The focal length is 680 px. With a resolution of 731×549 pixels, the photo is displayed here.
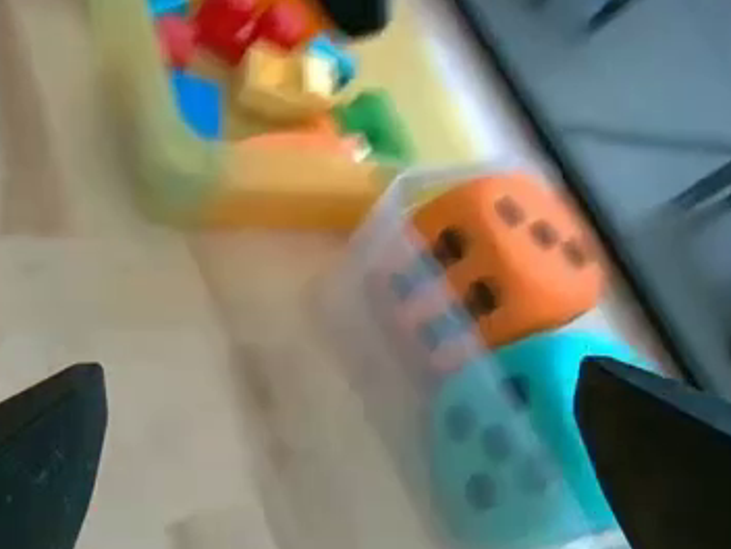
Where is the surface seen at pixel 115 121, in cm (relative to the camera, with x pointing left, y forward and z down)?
(12.6, 33.0, -7.7)

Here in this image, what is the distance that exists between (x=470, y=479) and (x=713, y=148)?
3608 mm

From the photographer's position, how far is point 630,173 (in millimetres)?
2782

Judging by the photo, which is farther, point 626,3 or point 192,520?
point 626,3

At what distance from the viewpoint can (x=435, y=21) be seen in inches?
23.73

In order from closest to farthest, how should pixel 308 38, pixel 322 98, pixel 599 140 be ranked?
pixel 322 98 → pixel 308 38 → pixel 599 140

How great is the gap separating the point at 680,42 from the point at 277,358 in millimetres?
4263

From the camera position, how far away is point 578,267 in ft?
1.119

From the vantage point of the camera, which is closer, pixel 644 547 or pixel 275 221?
pixel 644 547

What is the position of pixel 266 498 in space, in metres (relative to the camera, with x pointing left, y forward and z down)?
(0.041, 0.274, 0.092)

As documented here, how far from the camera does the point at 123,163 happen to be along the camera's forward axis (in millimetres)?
319

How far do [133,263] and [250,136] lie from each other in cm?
12.1

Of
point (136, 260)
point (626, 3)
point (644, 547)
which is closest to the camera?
point (644, 547)

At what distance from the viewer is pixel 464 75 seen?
1.904ft

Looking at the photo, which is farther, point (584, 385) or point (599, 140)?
point (599, 140)

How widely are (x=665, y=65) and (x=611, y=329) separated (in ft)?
11.860

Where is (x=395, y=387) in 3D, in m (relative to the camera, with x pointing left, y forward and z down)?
(-0.013, 0.309, 0.051)

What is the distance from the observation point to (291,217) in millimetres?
351

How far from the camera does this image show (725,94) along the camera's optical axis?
3.916 m

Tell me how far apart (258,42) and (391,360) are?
0.207 m

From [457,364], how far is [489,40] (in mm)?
424

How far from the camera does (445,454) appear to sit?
0.296 m

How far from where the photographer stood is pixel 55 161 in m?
0.296
